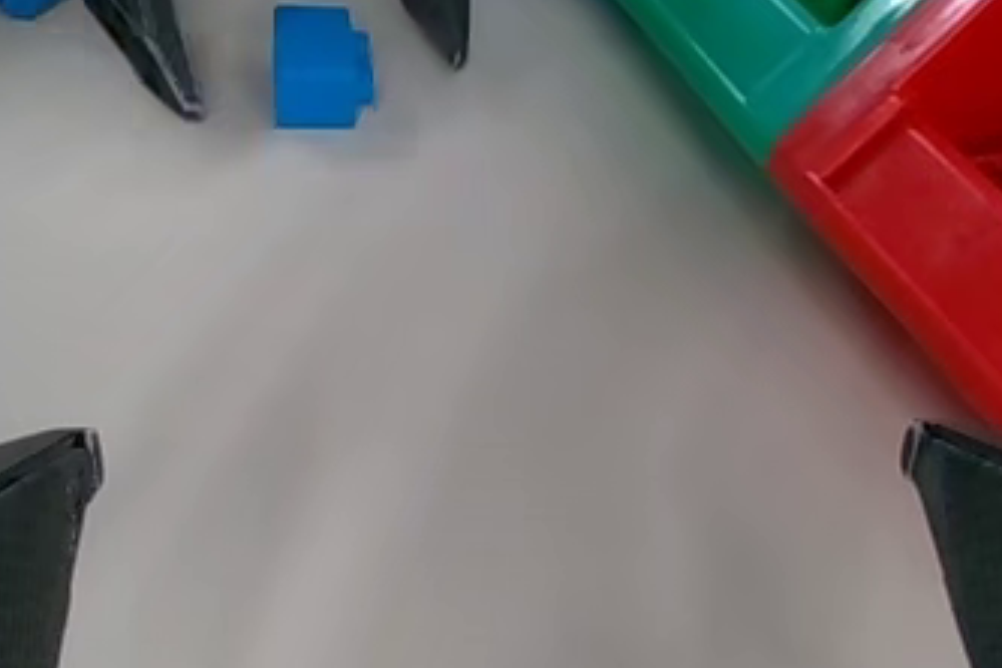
Tell me the distance from the viewpoint to the small blue block near (x=326, y=70). Measure in inches.
10.7 inches
Width across the small blue block near (x=326, y=70), please. Measure in inches.
0.9 inches
